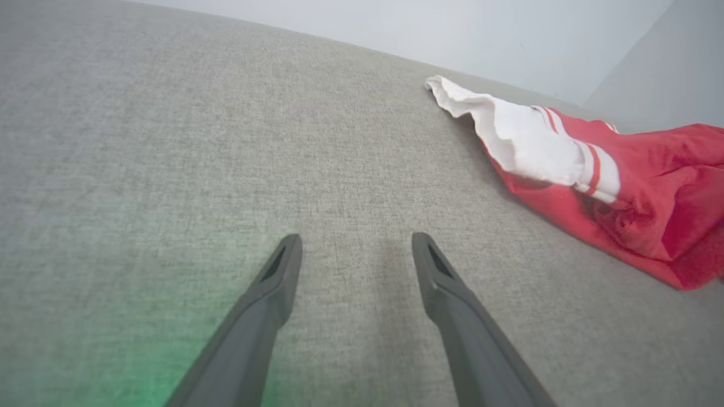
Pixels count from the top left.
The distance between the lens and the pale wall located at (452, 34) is 18.4 inches.
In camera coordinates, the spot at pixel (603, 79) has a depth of 23.5 inches.
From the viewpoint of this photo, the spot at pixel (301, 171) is 5.2 inches away.
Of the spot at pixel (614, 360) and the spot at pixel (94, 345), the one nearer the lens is the spot at pixel (94, 345).
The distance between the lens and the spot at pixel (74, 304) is 3.1 inches.
